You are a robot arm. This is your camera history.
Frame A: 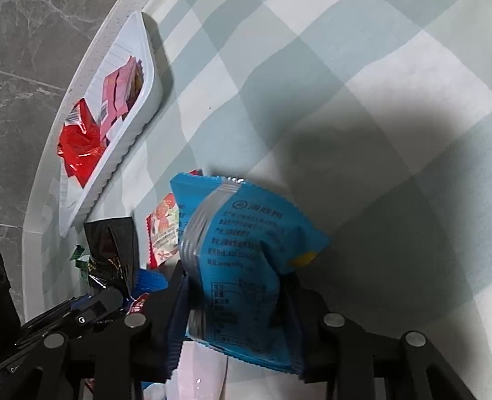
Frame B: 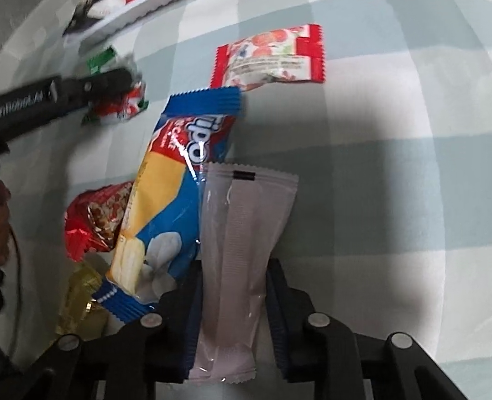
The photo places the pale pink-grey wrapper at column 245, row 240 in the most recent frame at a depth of one hundred fifteen millimetres.
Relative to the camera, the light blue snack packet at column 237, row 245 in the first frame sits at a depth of ninety-eight millimetres.
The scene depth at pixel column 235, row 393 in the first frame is one hundred thirty-five millimetres.
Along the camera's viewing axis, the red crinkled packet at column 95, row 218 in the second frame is one hundred twenty-three millimetres out.
